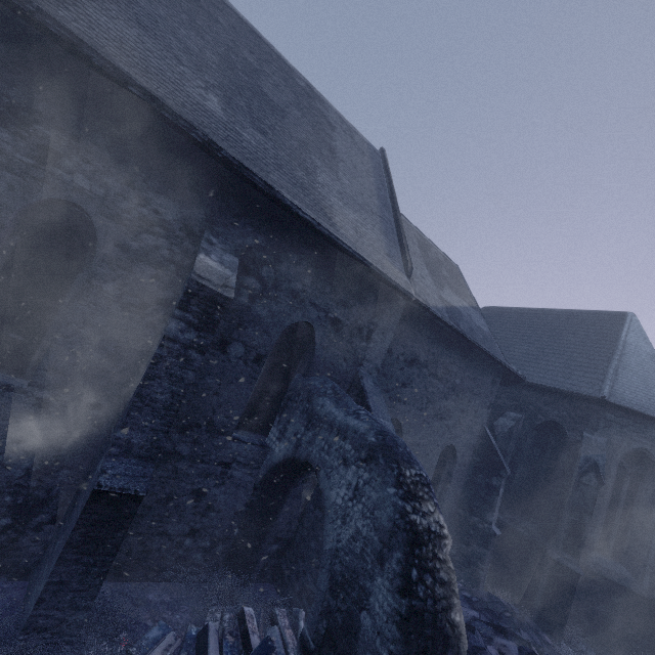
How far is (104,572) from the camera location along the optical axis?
13.6 ft

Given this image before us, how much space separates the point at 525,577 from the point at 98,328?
13848mm

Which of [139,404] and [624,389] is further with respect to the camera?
[624,389]

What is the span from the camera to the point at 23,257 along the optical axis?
190 inches

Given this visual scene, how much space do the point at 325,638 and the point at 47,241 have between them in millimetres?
6478

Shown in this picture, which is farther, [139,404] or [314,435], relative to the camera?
[314,435]

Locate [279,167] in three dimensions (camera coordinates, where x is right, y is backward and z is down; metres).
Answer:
(-0.99, -6.82, -3.34)

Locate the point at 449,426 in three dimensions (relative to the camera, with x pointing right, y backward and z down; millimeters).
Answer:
(3921, -10500, 3166)

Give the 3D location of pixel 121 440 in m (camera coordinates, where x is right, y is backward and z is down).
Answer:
(-2.74, -4.36, 1.50)

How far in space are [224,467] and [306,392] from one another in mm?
2096

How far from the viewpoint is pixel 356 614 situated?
3459mm

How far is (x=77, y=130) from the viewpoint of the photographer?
4.74 metres

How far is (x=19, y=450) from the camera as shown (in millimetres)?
4676

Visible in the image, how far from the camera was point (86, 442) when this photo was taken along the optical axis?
509 centimetres

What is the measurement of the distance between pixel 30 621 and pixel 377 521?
4.15m

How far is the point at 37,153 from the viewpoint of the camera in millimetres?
4531

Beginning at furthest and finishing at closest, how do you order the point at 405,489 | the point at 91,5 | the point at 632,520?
the point at 632,520, the point at 91,5, the point at 405,489

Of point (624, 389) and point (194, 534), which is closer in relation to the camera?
point (194, 534)

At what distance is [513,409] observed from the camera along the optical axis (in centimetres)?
1334

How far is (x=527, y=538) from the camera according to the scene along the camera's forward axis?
35.6 ft

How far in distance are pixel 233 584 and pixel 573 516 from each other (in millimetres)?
9744

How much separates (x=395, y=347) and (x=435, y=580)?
19.4ft

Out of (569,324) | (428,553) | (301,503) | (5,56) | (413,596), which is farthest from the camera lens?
(569,324)
